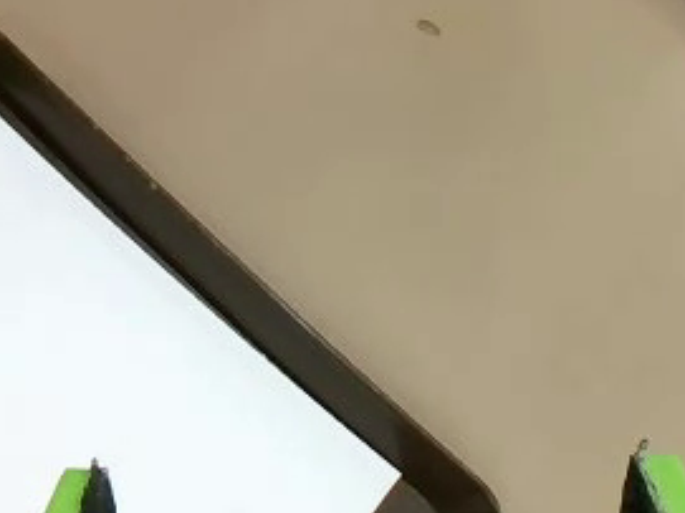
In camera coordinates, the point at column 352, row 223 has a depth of 498 millimeters.
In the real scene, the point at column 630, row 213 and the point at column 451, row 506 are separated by 230 millimeters, point to point.
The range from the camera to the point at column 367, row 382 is 448 millimeters.
